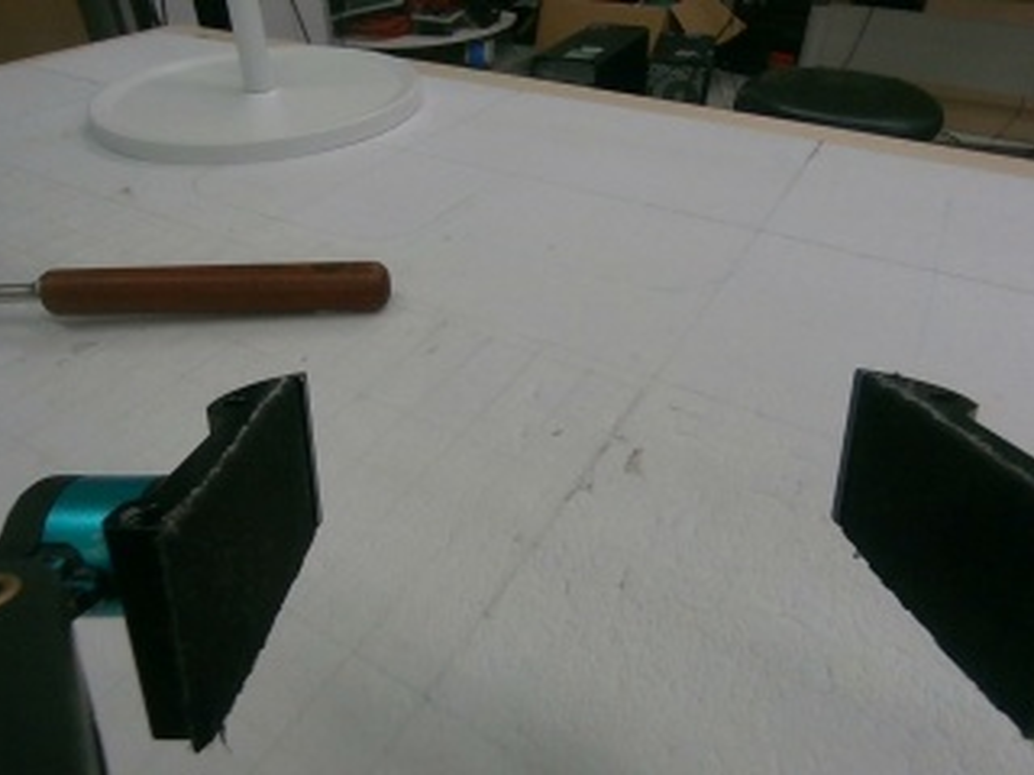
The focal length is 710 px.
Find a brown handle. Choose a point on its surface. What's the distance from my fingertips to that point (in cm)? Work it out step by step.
Where the fingertips would meet: at (559, 428), depth: about 11.2 cm
Brown handle: at (240, 289), depth: about 25.1 cm
Ahead = object depth - fingertip depth = 25.1 - 11.2 = 13.9 cm
Right of the fingertips: about -10.3 cm
Down from the fingertips: about -4.2 cm
Total distance = sqrt(ahead^2 + right^2 + down^2) = sqrt(13.9^2 + (-10.3)^2 + (-4.2)^2) = 17.8 cm
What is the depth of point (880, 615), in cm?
16.4
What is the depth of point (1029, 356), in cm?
24.1
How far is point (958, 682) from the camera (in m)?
0.151
